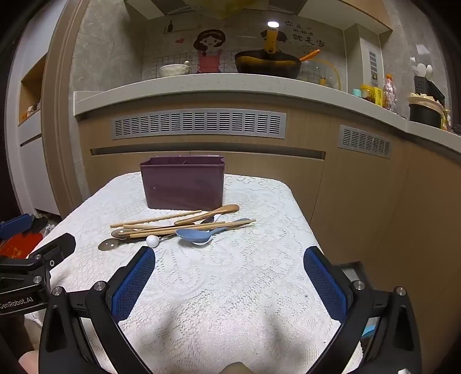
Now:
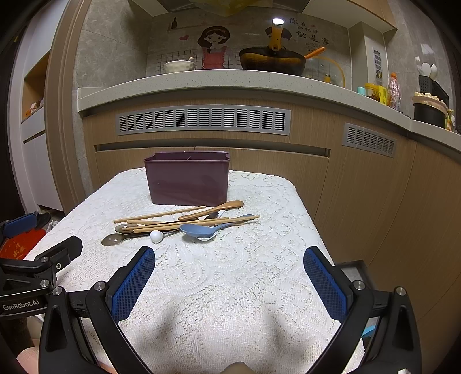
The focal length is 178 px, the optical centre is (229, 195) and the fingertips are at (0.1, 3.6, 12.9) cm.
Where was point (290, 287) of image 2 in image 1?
[287, 290]
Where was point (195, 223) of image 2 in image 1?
[191, 228]
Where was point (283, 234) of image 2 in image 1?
[279, 238]
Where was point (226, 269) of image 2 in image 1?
[222, 273]
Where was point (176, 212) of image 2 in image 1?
[172, 216]
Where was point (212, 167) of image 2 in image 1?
[207, 171]
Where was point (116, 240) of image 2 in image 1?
[112, 245]
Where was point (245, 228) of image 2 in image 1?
[240, 232]
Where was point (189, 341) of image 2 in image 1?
[186, 345]
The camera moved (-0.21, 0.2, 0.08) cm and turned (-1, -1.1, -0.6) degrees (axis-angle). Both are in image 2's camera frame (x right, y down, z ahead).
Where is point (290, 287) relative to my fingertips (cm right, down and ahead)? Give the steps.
Same point in image 1: (287, 290)
Lens distortion: too large to triangulate
Depth by eye ≈ 20.5 cm
Right of the camera ≈ 8.2 cm
Down from the camera ≈ 12.3 cm
Offset = (right, down, depth) - fingertips = (8.2, 12.3, 20.5) - (0.1, 3.6, 12.9) = (8.1, 8.7, 7.6) cm
Is that point where the fingertips would close? no
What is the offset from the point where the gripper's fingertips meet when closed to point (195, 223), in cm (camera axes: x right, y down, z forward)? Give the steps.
Same point in image 1: (191, 228)
Lens distortion: small
Corrected for the turn = (191, 228) rotated by (1, 1.1, 0.6) degrees = (194, 224)
Disparity in x = 194 - 195 = -1 px, too small to triangulate
Depth by eye ≈ 30.8 cm
Right of the camera ≈ -6.0 cm
Down from the camera ≈ 5.1 cm
Offset = (right, down, depth) - fingertips = (-6.0, 5.1, 30.8) - (0.1, 3.6, 12.9) = (-6.1, 1.5, 17.9) cm
Is that point where the fingertips would close? no
